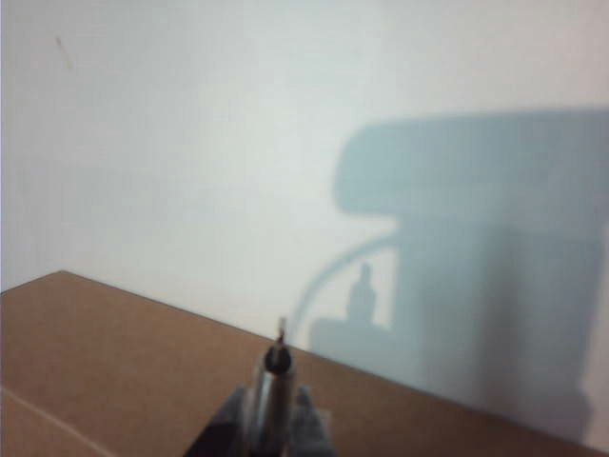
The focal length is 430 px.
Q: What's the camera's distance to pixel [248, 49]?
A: 13.9 centimetres
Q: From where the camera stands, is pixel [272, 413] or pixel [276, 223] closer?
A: Pixel [272, 413]
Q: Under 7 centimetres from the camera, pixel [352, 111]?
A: No
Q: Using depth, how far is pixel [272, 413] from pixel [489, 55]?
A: 9.6 centimetres
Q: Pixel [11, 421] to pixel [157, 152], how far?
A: 10.7 centimetres
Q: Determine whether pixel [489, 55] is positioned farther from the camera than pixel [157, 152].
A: No
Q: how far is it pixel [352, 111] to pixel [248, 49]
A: 4.1 centimetres
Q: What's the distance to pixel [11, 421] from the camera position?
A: 14.4 centimetres
